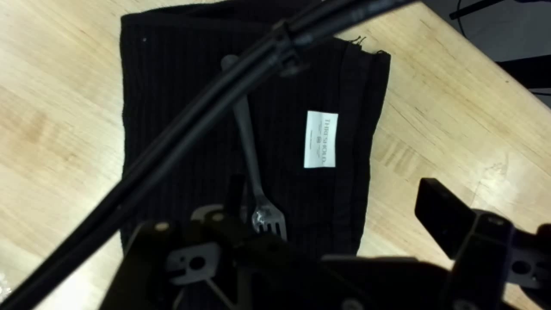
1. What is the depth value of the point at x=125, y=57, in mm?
206 mm
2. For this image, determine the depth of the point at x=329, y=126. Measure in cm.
22.6 cm
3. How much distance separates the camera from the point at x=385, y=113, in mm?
264 mm
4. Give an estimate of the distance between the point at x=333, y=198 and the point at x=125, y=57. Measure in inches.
6.8 in
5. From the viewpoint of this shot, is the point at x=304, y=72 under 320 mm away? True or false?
true
